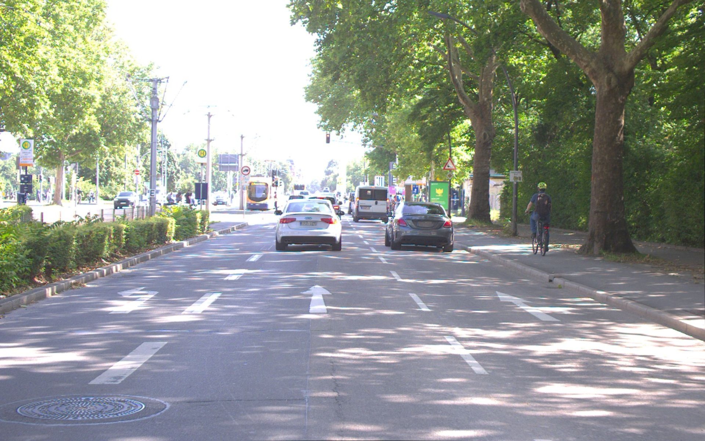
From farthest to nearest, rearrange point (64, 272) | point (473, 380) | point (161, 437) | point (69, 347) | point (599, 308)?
point (64, 272)
point (599, 308)
point (69, 347)
point (473, 380)
point (161, 437)

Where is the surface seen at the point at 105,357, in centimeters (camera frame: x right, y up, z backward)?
(-224, -129, -1152)

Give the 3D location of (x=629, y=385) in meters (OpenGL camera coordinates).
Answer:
(2.31, -1.39, -10.43)

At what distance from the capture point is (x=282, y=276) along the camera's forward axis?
22734 mm

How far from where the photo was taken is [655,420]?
875 cm

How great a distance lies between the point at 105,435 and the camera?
7803 mm

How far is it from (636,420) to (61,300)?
36.4 ft

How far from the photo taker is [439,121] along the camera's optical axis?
7058 cm

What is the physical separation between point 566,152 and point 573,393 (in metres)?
46.7

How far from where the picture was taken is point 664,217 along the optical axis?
134 feet

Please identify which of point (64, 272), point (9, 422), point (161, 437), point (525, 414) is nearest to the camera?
point (161, 437)

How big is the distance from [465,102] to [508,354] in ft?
196

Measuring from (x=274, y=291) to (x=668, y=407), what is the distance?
10121 mm

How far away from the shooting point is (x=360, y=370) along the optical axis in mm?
10693

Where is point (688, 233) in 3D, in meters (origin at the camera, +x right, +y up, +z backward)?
(10.00, -0.52, -37.17)

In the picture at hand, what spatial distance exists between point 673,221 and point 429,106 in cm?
3311

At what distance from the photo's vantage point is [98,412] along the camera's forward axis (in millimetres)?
8495

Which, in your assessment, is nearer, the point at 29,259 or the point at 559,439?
the point at 559,439

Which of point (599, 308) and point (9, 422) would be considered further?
point (599, 308)

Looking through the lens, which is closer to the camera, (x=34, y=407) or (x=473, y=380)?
(x=34, y=407)

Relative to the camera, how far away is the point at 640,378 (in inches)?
428

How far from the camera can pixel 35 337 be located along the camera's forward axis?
13307mm

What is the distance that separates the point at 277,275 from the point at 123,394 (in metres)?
13.4
